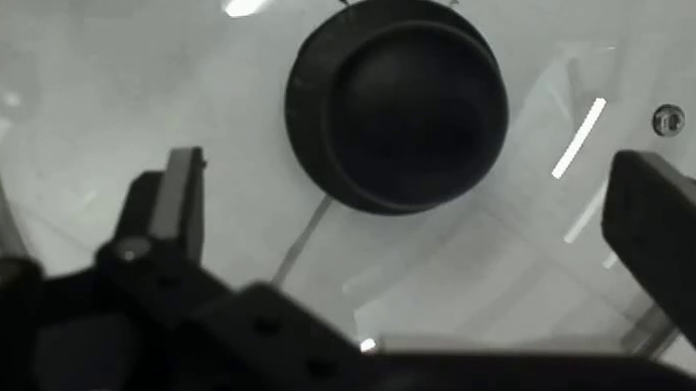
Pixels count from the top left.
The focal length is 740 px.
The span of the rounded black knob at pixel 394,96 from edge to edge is 6.0 centimetres.
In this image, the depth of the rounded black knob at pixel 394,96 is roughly 19.0 centimetres.
